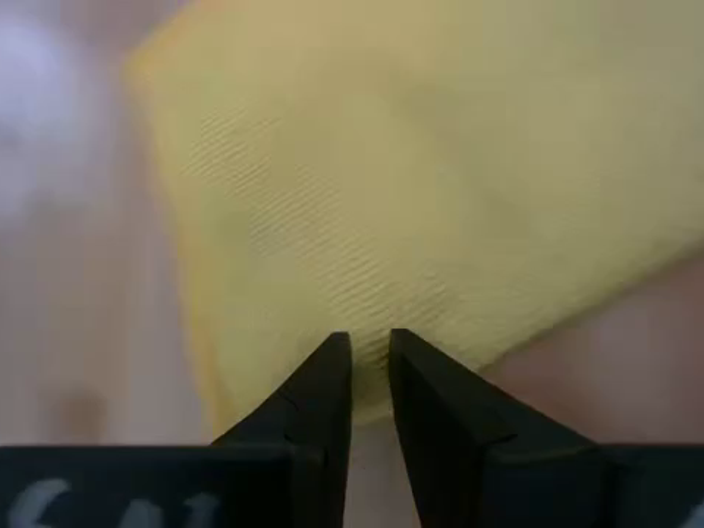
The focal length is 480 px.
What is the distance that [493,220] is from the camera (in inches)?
4.42

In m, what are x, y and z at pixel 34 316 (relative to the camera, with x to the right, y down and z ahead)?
(-0.112, 0.018, 0.159)

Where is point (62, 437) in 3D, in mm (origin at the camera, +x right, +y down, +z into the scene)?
(-91, 55, 143)

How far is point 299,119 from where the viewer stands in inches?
5.44

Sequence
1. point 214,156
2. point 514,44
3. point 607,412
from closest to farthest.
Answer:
point 607,412
point 514,44
point 214,156

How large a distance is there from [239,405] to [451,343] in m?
0.058

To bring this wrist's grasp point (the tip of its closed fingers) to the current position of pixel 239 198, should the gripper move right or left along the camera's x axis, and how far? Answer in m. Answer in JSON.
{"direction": "left", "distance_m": 0.036}

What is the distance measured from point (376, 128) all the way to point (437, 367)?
7.1 cm

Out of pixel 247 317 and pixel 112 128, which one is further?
pixel 112 128

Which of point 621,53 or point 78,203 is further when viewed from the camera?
point 78,203

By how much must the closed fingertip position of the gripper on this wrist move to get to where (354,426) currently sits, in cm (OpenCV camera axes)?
(-0.3, 1.8, 0.3)

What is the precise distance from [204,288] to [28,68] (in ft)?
0.471

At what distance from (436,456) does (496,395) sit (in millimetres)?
13

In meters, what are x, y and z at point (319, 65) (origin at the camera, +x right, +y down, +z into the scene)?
(-0.010, -0.059, 0.140)

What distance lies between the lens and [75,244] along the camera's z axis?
0.160 metres

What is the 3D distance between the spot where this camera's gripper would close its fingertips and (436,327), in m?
0.017

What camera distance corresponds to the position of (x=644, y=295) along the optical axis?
0.101 meters

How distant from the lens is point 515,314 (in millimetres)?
107

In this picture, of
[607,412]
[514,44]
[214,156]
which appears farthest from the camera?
[214,156]

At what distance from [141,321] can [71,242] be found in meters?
0.046

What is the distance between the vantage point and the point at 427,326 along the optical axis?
0.369 feet

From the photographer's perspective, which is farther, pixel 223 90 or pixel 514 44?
pixel 223 90

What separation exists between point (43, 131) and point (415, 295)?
16.4 cm

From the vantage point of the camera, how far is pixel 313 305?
123mm

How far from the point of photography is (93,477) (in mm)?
34

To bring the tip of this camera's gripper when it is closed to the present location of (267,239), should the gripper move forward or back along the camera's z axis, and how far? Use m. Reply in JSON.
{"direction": "forward", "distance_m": 0.022}

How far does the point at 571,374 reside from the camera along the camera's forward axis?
102 mm
